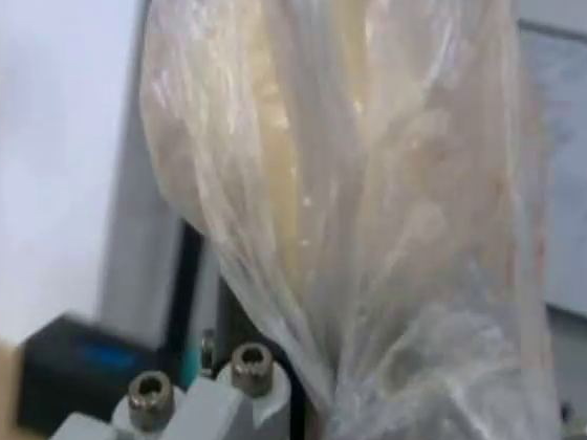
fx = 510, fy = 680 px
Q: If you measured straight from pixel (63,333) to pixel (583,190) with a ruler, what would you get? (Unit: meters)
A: Roughly 2.613 meters in a straight line.
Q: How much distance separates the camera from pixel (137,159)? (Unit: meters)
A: I'd estimate 0.860 meters.
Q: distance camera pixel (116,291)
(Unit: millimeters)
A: It's 882 millimeters away.
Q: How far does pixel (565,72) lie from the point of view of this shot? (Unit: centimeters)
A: I'd estimate 261.1 centimeters.
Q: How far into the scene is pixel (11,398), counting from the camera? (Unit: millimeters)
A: It's roughly 734 millimeters from the lens.
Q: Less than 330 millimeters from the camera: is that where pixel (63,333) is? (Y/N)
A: N.
